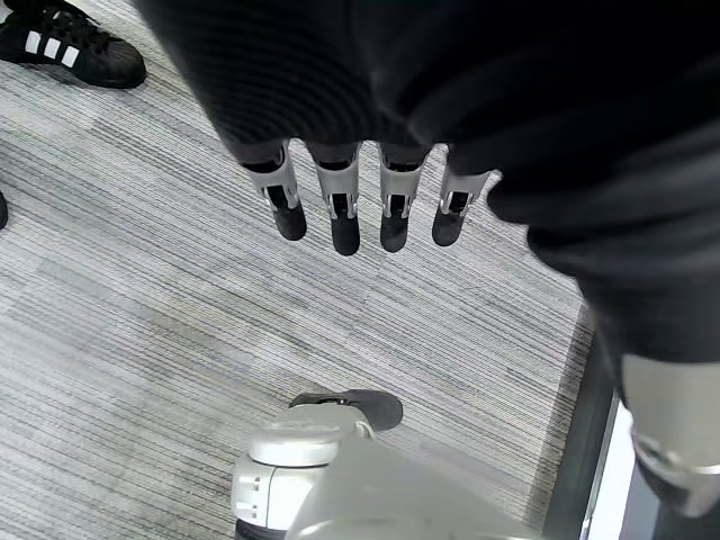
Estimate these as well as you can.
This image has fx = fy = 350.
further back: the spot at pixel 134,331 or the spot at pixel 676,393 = spot at pixel 134,331
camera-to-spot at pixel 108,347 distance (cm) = 52
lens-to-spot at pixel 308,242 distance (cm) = 59
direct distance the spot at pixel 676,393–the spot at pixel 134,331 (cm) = 61
